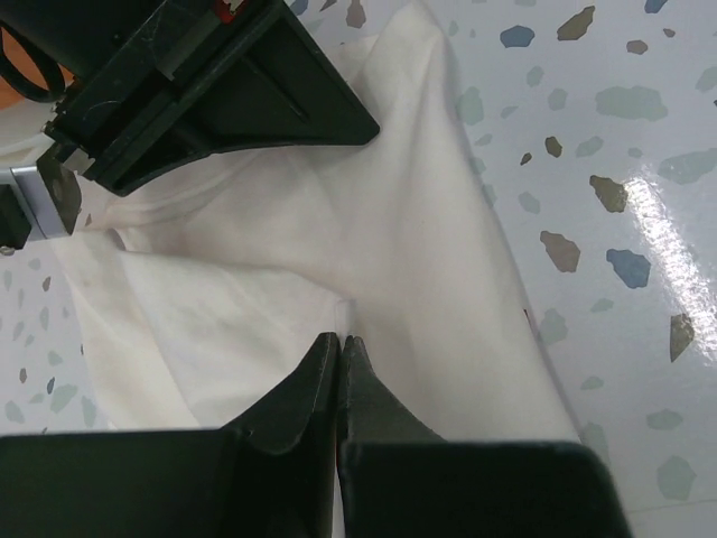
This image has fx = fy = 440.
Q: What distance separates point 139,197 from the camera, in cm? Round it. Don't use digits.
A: twenty-nine centimetres
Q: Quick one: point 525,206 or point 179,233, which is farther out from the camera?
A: point 179,233
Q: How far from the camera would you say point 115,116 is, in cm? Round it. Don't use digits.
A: sixteen centimetres
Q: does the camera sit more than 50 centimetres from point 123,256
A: nope
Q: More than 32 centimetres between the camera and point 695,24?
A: nope
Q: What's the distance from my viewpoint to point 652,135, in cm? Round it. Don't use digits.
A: eighteen centimetres
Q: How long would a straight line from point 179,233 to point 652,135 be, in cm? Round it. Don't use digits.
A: twenty-five centimetres
